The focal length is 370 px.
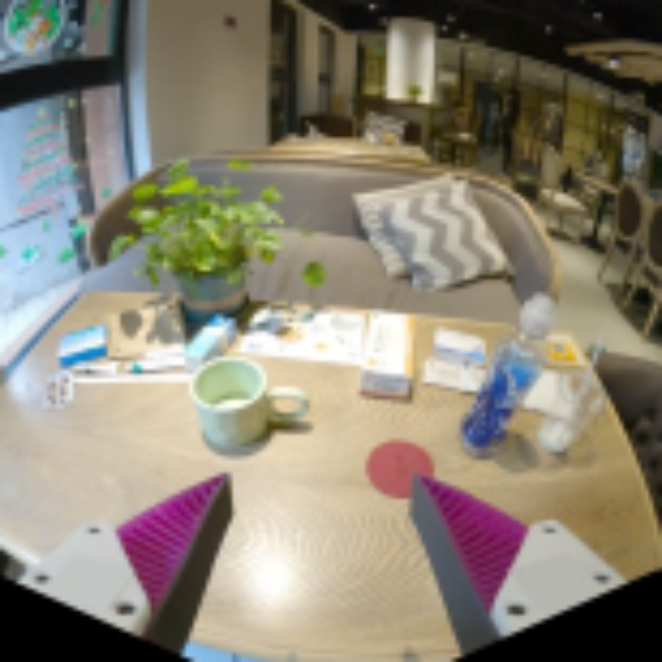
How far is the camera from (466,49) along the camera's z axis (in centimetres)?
449.7

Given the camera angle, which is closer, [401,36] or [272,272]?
[272,272]

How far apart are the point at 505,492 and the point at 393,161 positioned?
151.7cm

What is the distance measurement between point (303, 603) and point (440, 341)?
488 mm

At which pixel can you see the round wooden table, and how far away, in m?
[294, 526], 0.393 m

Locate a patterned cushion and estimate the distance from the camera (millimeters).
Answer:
[436,234], 1320 millimeters

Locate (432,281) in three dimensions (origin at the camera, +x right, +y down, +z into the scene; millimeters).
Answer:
(360, -177, 1300)

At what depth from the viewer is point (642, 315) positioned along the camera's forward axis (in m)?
2.292

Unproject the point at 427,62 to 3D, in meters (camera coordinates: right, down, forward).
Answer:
(1.338, -3.685, 4.026)

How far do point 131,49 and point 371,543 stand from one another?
220.9cm

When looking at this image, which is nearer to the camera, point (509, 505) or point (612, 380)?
point (509, 505)

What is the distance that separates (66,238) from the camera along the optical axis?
133.3cm

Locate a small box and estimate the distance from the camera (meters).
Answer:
(384,358), 0.568 meters

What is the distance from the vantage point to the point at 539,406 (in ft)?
1.832

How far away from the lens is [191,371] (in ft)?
1.948

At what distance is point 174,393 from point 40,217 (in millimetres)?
1261

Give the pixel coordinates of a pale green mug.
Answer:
(234,406)

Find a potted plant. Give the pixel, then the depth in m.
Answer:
(204, 238), 0.582 m

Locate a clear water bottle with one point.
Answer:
(522, 371)

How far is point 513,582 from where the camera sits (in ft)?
0.225

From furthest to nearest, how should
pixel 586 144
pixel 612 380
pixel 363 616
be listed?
pixel 586 144, pixel 612 380, pixel 363 616

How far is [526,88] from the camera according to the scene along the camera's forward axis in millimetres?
4566

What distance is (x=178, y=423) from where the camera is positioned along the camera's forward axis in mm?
506
